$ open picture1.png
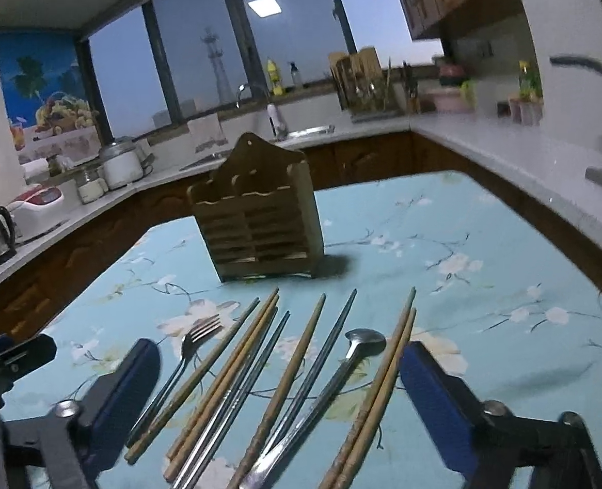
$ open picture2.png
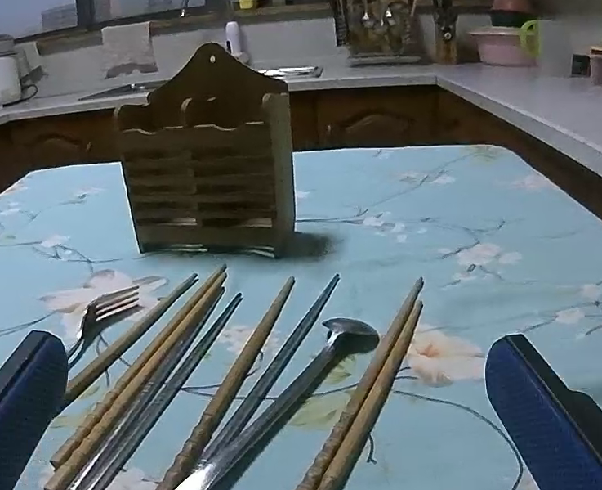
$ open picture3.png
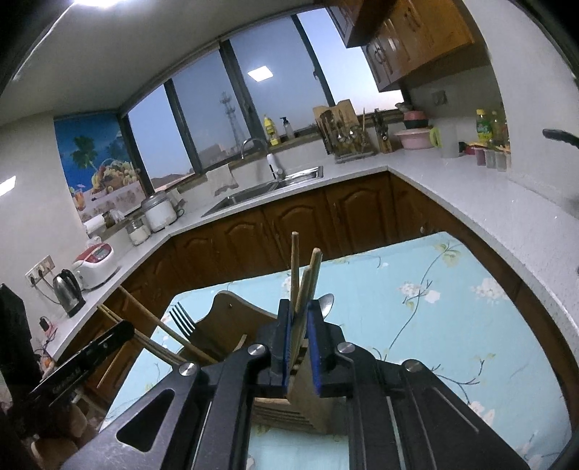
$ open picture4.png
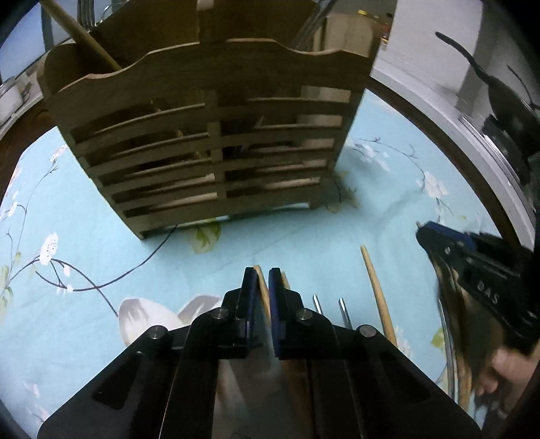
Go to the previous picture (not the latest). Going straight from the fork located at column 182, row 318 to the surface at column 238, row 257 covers 1189mm.
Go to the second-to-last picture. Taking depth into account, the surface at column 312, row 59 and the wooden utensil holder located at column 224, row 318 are 1975mm apart.
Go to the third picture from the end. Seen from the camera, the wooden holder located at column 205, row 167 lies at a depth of 421mm.
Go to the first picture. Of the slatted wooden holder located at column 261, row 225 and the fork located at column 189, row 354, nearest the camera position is the fork.
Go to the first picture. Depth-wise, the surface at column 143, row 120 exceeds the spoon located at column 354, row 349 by 1841mm.
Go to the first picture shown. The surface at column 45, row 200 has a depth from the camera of 1053mm.
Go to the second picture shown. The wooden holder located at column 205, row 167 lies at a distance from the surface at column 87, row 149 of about 1291mm.
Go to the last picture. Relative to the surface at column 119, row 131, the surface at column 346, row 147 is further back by 141mm.
